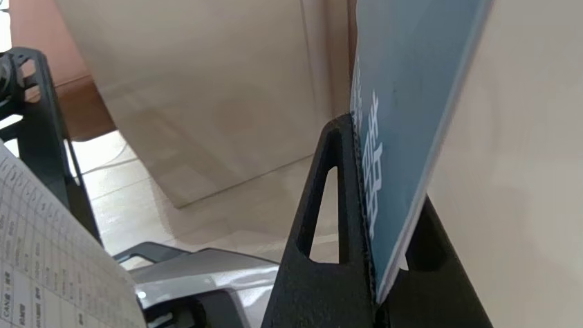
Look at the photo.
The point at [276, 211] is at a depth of 1086 mm.
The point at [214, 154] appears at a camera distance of 1021 mm.
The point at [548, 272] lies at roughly 432 mm from the camera.
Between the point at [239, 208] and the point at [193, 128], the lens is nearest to the point at [193, 128].
